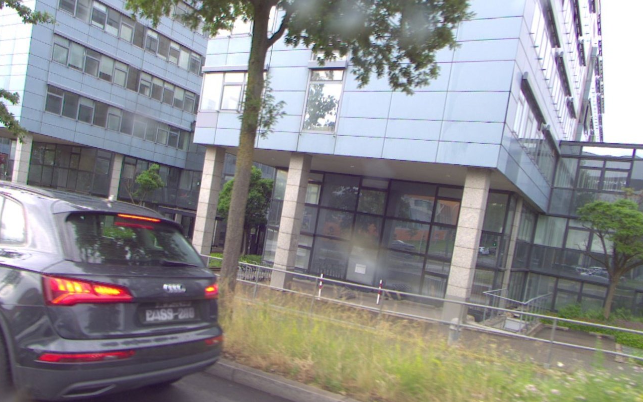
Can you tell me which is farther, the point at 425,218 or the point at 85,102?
the point at 85,102

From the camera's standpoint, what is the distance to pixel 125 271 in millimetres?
3173

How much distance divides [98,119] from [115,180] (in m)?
5.60

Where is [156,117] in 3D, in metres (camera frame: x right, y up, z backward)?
(-13.93, 6.79, -41.71)

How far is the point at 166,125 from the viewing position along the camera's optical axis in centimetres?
4320

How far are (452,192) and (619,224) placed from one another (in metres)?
8.74

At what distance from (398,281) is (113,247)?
2209cm

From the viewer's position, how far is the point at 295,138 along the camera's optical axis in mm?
20941

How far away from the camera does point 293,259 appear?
21.4 metres

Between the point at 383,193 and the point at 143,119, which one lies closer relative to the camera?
the point at 383,193

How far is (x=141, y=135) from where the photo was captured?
44.7m

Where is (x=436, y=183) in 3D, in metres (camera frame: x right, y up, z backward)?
(5.43, 0.75, -24.19)

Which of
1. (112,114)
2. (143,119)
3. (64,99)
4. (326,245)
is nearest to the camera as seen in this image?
(326,245)

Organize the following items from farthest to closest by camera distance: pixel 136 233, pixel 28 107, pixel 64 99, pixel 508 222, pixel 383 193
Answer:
pixel 64 99 > pixel 28 107 > pixel 383 193 > pixel 508 222 > pixel 136 233

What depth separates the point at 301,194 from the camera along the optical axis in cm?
2136

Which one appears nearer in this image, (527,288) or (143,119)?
(527,288)

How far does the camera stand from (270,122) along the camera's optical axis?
6970mm

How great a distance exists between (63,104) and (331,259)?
22.4 m

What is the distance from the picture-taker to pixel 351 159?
20629 millimetres

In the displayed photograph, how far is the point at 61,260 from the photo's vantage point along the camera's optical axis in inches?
118

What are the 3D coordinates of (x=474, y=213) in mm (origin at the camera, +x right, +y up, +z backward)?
(5263, -449, -17614)

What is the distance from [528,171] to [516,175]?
278cm

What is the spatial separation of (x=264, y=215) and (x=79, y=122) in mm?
15605
